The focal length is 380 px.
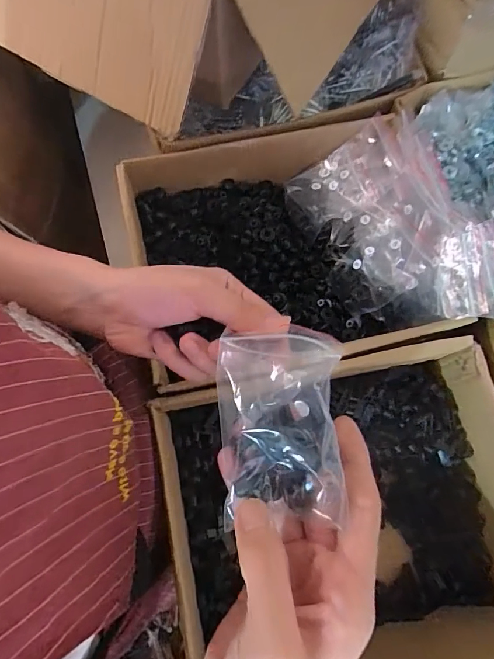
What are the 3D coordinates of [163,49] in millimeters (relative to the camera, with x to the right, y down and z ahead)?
(-72, -244, 333)

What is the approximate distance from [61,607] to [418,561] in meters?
0.361

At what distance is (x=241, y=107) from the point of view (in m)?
0.463

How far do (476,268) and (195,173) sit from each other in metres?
0.307

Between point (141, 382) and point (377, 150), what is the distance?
13.99 inches

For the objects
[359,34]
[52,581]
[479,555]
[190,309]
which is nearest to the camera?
[52,581]

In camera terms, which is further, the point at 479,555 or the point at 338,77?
the point at 338,77

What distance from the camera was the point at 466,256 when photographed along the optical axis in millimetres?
350

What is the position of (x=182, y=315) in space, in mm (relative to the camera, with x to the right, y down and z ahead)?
(-43, -9, 252)

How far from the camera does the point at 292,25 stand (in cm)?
41.1

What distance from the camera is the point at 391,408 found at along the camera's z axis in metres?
0.409

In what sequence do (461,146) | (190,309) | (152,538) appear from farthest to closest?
1. (461,146)
2. (152,538)
3. (190,309)

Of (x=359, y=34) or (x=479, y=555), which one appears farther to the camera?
(x=359, y=34)

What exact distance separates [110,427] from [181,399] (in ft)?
0.342

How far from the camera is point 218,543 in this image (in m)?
0.361

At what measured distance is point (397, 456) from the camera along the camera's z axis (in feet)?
1.353

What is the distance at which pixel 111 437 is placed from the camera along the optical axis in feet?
0.781

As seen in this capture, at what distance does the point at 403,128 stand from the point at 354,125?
5.4 cm

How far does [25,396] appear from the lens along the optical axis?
18.6cm

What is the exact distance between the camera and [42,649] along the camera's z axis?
16.7 cm

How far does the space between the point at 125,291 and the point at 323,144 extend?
319 mm

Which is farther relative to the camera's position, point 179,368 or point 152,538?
point 152,538

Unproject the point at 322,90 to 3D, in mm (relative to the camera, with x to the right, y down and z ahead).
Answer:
(94, -296, 474)
